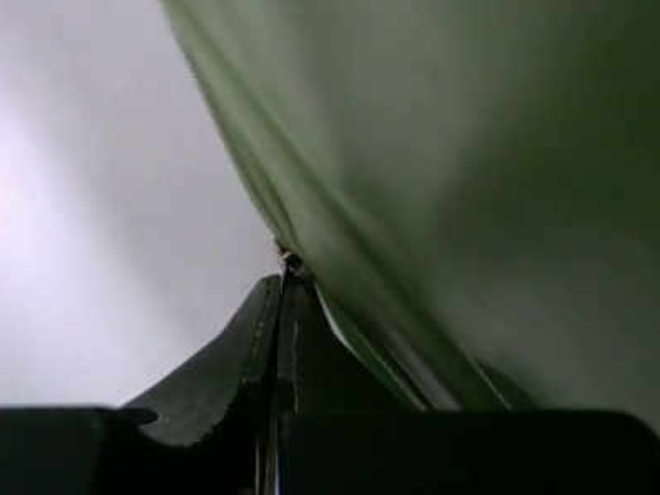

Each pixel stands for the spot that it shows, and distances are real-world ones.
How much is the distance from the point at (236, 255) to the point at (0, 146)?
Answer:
Around 5.1 inches.
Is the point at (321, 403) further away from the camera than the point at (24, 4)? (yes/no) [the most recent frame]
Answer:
No.
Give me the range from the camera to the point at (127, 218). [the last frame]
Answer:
Around 10.8 inches.
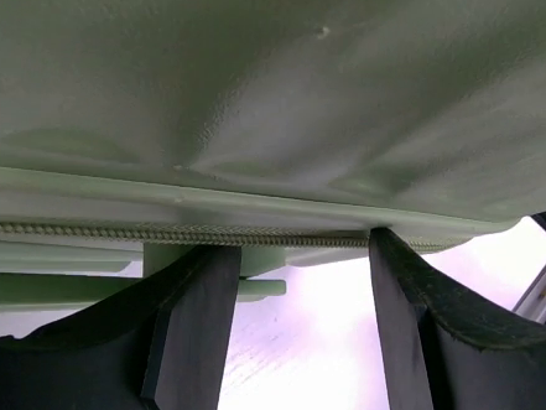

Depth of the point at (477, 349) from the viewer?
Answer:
Around 1.9 inches.
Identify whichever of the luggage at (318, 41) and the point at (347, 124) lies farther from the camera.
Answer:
The point at (347, 124).
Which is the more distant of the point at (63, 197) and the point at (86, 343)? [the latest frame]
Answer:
The point at (63, 197).
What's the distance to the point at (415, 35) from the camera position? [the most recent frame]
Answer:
Around 2.3 inches.
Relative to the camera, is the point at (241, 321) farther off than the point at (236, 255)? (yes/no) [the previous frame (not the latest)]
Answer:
No.
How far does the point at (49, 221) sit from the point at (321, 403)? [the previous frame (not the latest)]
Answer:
Around 9.3 inches.
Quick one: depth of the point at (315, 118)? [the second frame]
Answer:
Around 3.1 inches.
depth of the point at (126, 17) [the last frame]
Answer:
Around 2.2 inches.
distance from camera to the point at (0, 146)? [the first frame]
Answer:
Around 11.6 inches.
